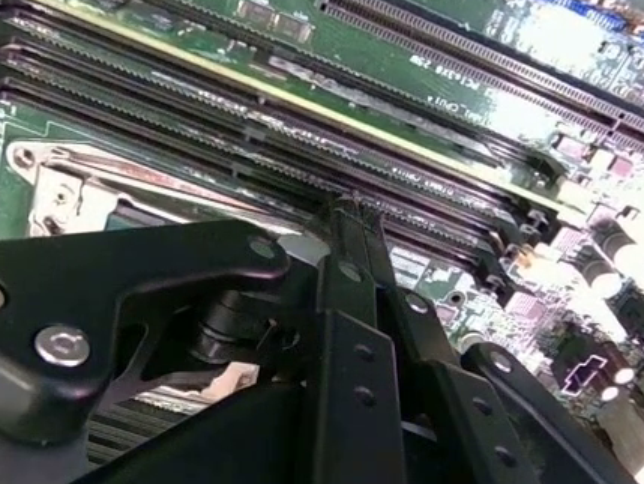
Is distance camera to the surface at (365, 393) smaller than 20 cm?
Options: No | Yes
Yes
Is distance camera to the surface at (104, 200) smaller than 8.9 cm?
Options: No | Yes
No
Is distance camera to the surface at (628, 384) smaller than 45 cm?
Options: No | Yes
Yes
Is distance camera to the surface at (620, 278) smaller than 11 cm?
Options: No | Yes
No
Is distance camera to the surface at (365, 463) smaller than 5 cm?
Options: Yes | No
No
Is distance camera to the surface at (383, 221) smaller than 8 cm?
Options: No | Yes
No
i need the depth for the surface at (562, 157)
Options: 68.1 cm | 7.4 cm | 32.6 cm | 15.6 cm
15.6 cm
